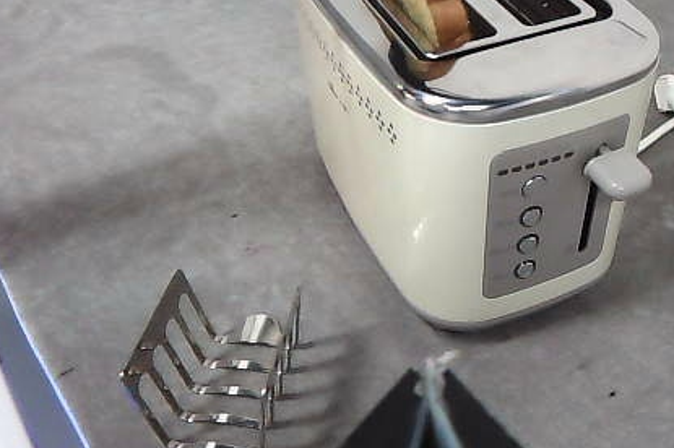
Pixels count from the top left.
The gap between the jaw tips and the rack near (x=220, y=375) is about 34.4 cm.
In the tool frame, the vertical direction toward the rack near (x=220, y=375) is down.
